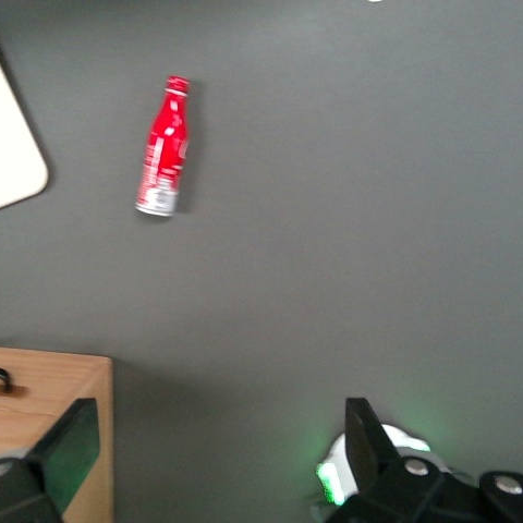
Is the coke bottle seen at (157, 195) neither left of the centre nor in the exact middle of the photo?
no
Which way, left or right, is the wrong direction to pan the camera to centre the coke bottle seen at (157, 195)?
right
